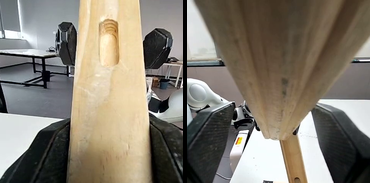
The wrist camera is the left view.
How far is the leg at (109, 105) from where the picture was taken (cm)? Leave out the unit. 7.8
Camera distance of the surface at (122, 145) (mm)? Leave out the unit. 70
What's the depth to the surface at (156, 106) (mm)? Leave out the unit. 391
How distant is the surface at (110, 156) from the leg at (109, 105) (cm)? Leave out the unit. 2.4
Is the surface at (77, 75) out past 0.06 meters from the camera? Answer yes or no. Yes.
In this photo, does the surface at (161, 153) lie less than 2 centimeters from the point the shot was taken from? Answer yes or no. No.
